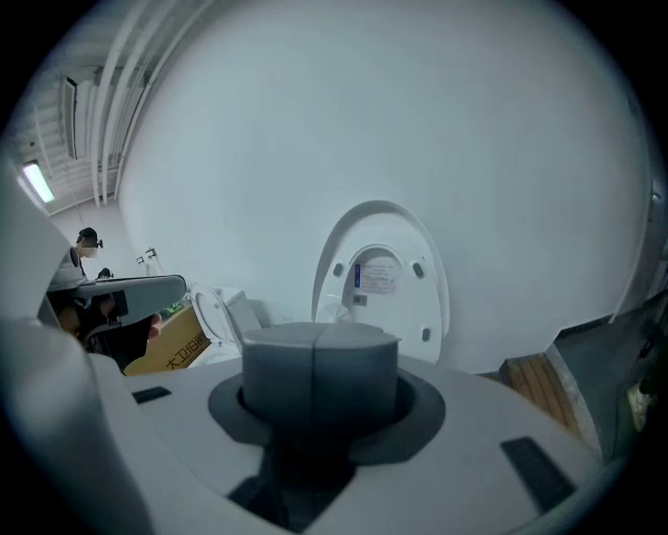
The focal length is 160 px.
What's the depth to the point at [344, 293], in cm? Roughly 49.0 centimeters.
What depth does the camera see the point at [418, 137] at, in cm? Roughly 34.7 centimeters.
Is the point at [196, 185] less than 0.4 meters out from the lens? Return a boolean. False
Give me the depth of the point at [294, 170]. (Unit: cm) Roughly 50.2 centimeters.
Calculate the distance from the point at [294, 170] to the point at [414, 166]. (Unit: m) Roughly 0.398 meters.
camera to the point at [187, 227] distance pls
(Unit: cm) Roughly 84.4 centimeters.
